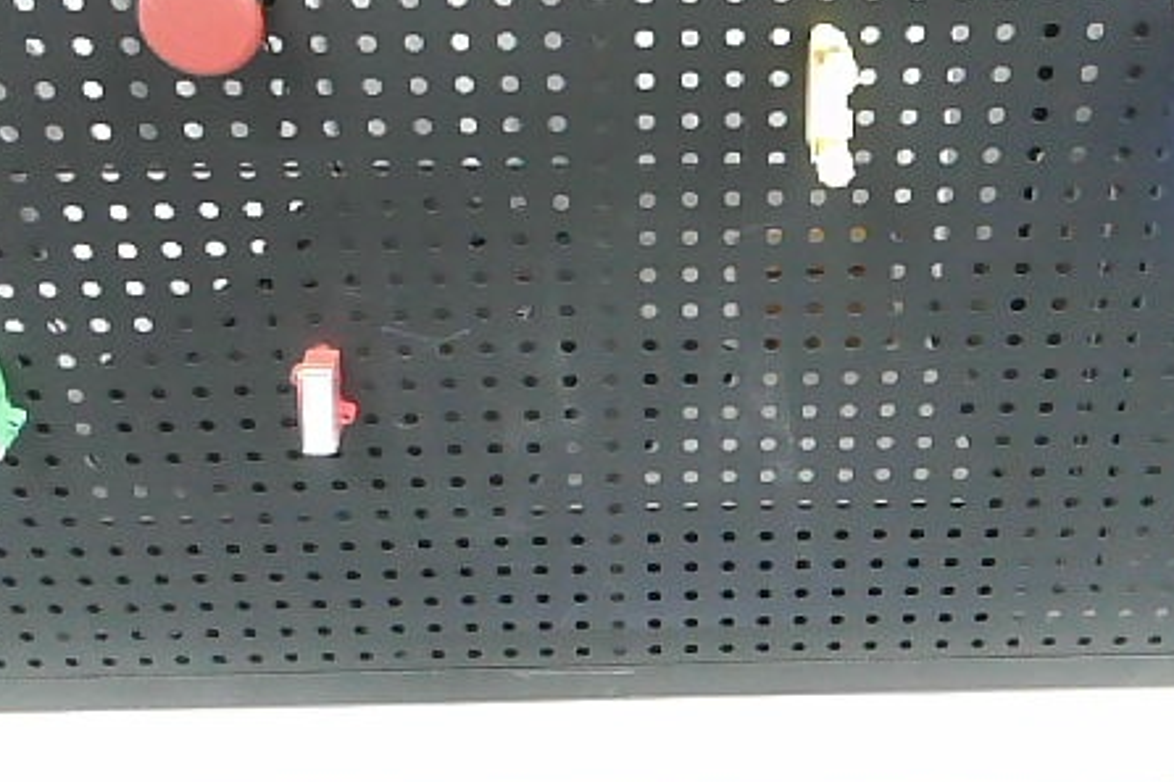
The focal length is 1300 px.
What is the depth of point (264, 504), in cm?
53.4
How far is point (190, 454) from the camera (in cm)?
52.0
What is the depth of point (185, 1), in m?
0.41
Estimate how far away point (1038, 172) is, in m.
0.47
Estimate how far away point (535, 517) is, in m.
0.54
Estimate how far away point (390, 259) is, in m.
0.48
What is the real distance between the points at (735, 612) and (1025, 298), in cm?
19.1
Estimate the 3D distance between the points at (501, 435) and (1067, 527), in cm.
24.1
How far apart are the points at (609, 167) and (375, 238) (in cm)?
9.1
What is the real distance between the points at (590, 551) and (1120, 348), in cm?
23.3
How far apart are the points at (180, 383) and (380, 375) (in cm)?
7.8
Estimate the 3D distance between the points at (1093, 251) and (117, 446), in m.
0.39
